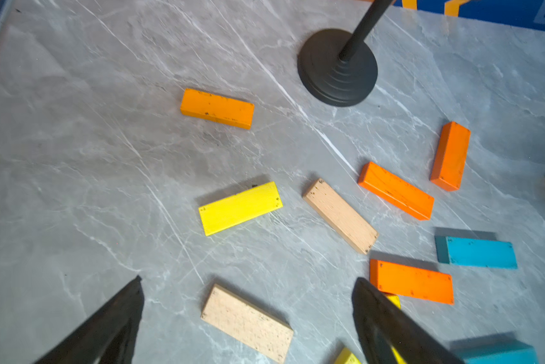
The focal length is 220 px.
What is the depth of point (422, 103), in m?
0.32
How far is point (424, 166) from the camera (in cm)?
29.2
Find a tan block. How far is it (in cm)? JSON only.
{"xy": [247, 322], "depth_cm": 20.7}
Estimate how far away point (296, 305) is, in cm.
22.9
